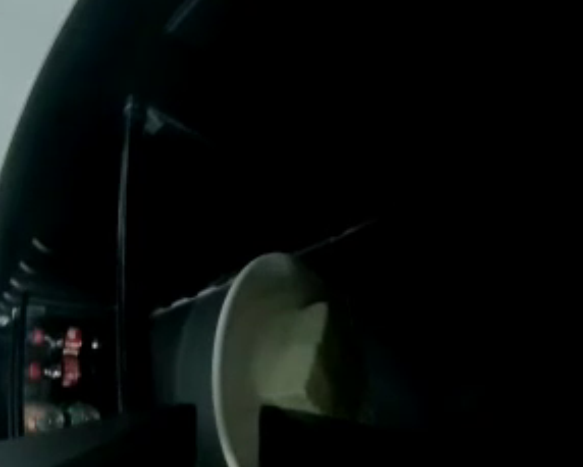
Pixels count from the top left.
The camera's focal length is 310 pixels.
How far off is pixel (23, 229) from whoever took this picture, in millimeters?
228 mm
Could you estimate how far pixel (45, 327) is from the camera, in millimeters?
467 mm
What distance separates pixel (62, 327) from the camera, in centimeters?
48.8 cm
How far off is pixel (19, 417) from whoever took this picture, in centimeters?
30.2 cm
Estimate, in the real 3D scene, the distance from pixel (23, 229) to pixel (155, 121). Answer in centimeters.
19.3 cm
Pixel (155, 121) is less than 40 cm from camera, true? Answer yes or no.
yes
